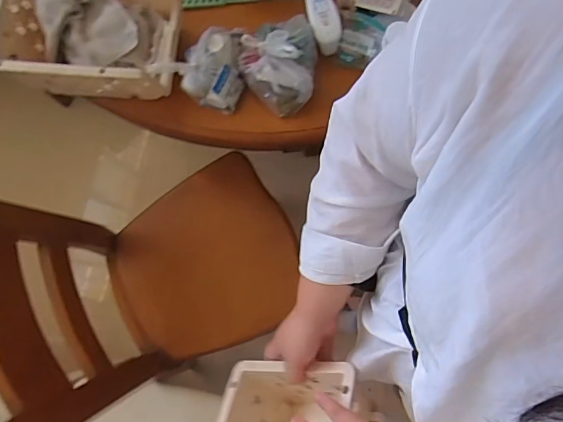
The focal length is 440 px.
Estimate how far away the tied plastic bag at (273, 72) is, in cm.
73.8
